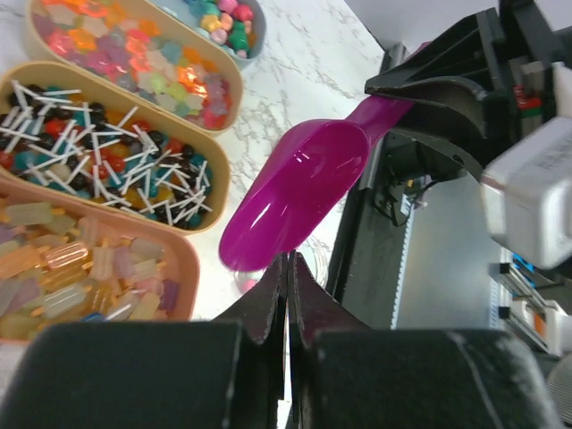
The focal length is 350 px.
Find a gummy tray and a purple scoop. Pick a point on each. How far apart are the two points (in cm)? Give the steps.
Gummy tray: pixel (45, 73), depth ~ 27.0 cm
Purple scoop: pixel (316, 161), depth ~ 23.6 cm
Difference in the image plane ~ 22.2 cm
Depth difference = 27.0 - 23.6 = 3.4 cm
Distance = sqrt(difference in the image plane**2 + depth difference**2) = sqrt(22.2**2 + 3.4**2) = 22.5 cm
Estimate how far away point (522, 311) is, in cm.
85.4
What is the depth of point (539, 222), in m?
0.12
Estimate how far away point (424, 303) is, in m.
0.62
